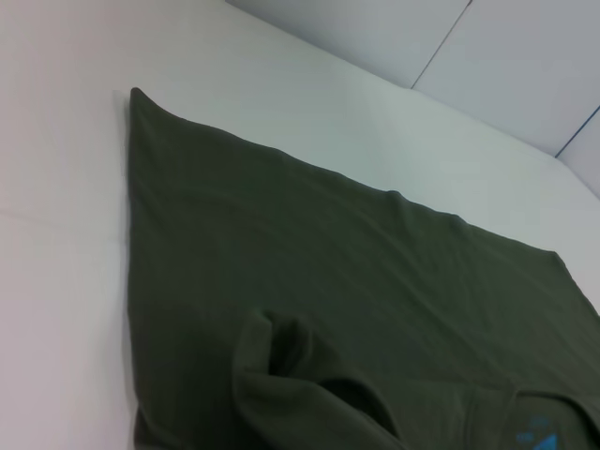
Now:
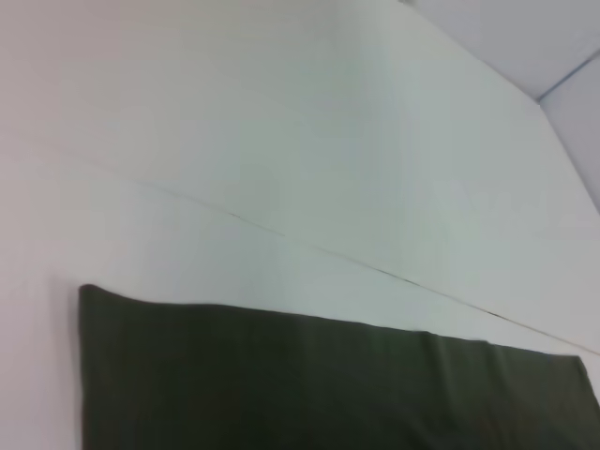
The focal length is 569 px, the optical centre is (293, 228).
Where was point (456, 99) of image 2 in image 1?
[475, 162]
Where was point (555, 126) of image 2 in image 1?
[580, 176]
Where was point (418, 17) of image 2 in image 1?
[422, 97]
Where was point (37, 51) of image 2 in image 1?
[80, 156]
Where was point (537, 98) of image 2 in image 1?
[555, 154]
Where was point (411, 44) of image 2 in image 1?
[420, 119]
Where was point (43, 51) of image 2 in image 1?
[85, 155]
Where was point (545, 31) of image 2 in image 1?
[546, 89]
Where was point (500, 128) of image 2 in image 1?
[526, 183]
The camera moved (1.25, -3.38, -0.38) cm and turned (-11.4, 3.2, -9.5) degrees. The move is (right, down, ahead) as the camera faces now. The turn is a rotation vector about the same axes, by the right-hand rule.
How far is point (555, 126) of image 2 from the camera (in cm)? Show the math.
Same point in image 1: (580, 176)
Lens distortion: small
Without the rotation = (580, 176) rotated by (11.4, -3.2, 9.5) degrees = (563, 108)
Shift in y = 108 - 126 = -18 px
Pixels from centre = 108 - 228 = -120 px
Depth = (focal length * move down - pixels from centre * move ahead) / shift = (569 * (-3.38) - (-120) * (-0.38)) / (-18) = (-1923.22 - 45.6) / (-18) = -1968.82 / (-18) = 109.4 cm
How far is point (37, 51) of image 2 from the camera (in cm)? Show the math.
Same point in image 1: (80, 156)
Lens distortion: small
Without the rotation = (80, 156) rotated by (11.4, -3.2, 9.5) degrees = (56, -7)
Shift in y = -7 - 51 = -58 px
Pixels from centre = -7 - 228 = -235 px
Depth = (focal length * move down - pixels from centre * move ahead) / shift = (569 * (-3.38) - (-235) * (-0.38)) / (-58) = (-1923.22 - 89.3) / (-58) = -2012.52 / (-58) = 34.7 cm
